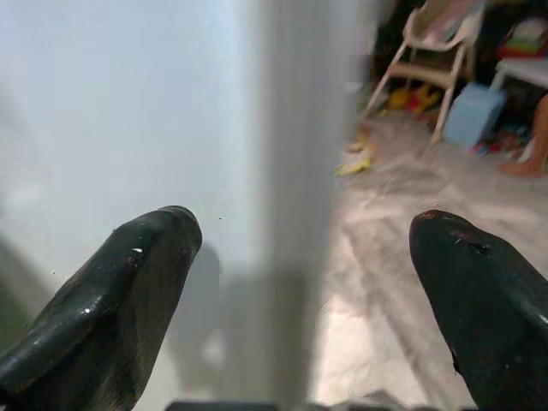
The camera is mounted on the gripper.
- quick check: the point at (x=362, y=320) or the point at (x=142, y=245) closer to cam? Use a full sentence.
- Looking at the point at (x=362, y=320) and the point at (x=142, y=245), what sits nearer the lens is the point at (x=142, y=245).
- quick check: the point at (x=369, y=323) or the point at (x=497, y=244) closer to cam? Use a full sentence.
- Looking at the point at (x=369, y=323) and the point at (x=497, y=244), what sits nearer the lens is the point at (x=497, y=244).
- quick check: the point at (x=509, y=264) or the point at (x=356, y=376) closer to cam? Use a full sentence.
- Looking at the point at (x=509, y=264) and the point at (x=356, y=376), what sits nearer the lens is the point at (x=509, y=264).
